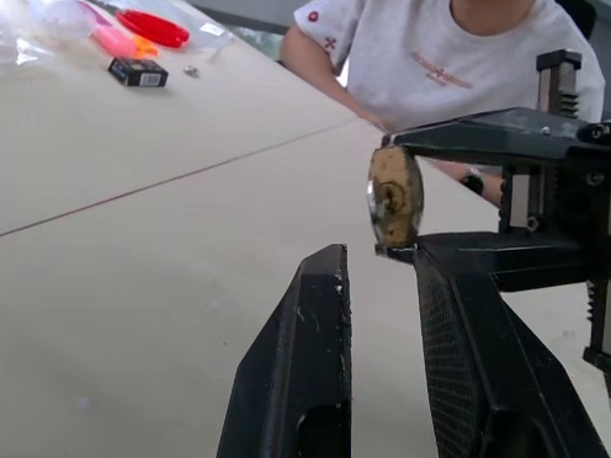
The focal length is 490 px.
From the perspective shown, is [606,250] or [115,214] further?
[115,214]

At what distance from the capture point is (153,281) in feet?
0.83

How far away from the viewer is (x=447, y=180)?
27.69 inches

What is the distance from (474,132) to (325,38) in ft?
2.60

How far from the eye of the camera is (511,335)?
6.6 centimetres

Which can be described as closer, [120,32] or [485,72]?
[120,32]

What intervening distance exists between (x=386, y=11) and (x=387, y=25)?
0.02m

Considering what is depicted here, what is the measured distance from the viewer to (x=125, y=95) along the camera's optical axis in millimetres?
406

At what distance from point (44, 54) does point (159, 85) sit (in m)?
0.09

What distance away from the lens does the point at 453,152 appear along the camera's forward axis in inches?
4.98

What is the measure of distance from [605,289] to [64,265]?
227 mm

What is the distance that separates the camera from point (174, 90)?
17.92 inches

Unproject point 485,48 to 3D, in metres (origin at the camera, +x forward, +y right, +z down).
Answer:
(0.771, 0.296, -0.296)

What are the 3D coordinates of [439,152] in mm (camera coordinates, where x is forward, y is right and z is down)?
(126, 35, -20)

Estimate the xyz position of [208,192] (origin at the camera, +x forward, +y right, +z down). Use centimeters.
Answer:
(34.4, -6.7, -2.5)

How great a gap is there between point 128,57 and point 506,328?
1.485 feet

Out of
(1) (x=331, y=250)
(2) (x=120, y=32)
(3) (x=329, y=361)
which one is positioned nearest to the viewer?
(3) (x=329, y=361)

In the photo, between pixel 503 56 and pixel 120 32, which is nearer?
pixel 120 32

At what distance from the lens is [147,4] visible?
1.931ft

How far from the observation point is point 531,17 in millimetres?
755

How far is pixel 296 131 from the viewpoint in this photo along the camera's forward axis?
510mm

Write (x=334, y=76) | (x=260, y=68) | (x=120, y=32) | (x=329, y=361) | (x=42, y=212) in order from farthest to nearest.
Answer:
(x=334, y=76) → (x=260, y=68) → (x=120, y=32) → (x=42, y=212) → (x=329, y=361)

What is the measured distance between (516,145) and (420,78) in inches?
28.62
